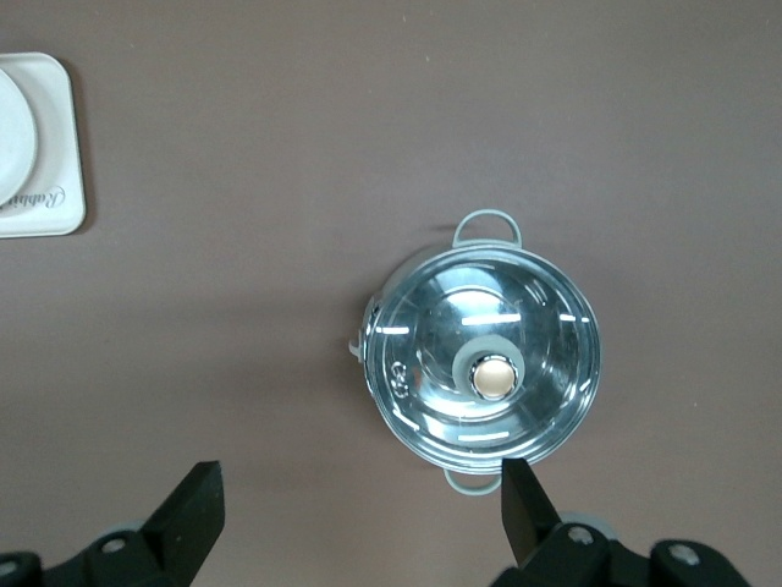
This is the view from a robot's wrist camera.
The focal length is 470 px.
Question: The steel pot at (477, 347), left or right of the fingertips, and how much, in meters? Reply in plain English.
Answer: It comes to 0.094 m right.

Question: how far till the fingertips are even with the steel pot
Give it in meters. Reply in plain English.
Answer: 0.292 m ahead.

